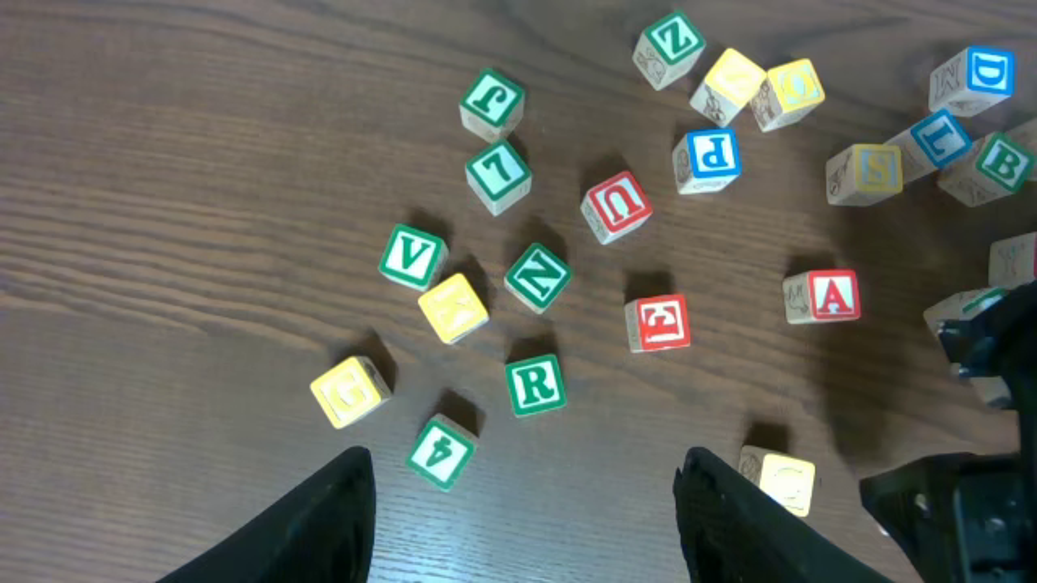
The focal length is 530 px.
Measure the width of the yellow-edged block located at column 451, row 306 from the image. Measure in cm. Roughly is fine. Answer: 3 centimetres
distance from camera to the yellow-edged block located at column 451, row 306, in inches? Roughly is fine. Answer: 12 inches
